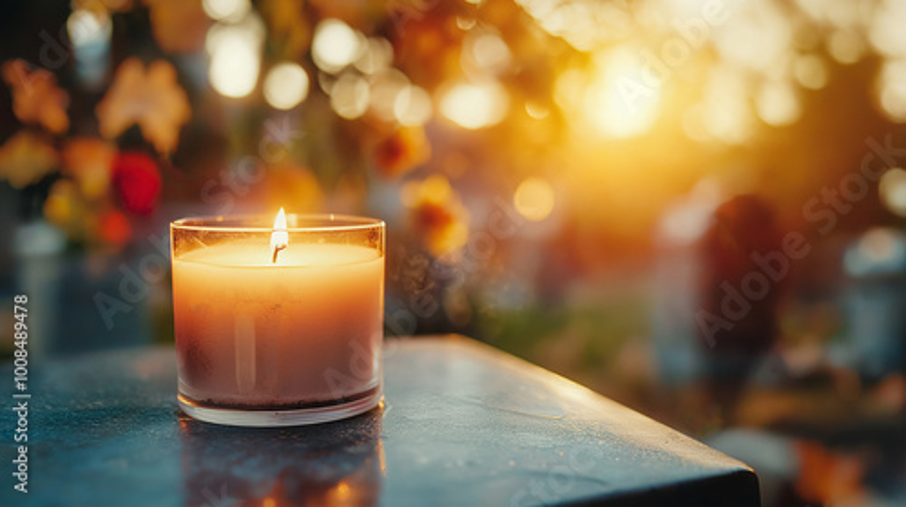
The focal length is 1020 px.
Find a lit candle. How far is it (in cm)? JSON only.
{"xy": [278, 317], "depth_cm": 36.1}
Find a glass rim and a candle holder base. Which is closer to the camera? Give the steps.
Glass rim: pixel (263, 220), depth ≈ 41.5 cm
Candle holder base: pixel (281, 413), depth ≈ 36.5 cm
Compare the depths: 36.5 < 41.5
Answer: candle holder base
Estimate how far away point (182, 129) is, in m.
0.529
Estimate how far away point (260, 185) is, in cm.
56.6
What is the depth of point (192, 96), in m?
0.532
